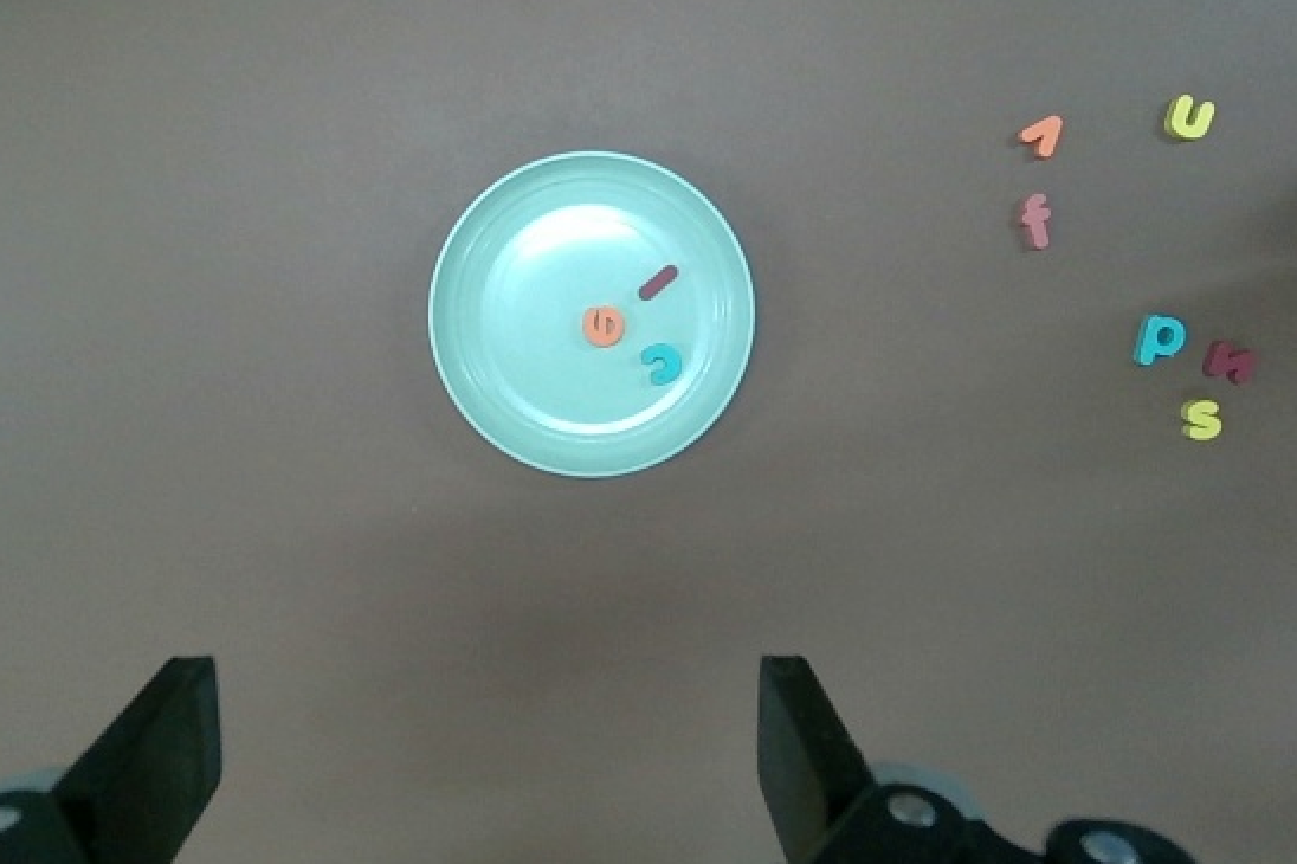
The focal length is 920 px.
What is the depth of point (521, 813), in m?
0.60
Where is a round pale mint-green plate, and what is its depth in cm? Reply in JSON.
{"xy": [566, 237], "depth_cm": 57.1}
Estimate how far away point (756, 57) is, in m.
0.57
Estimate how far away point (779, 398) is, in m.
0.58
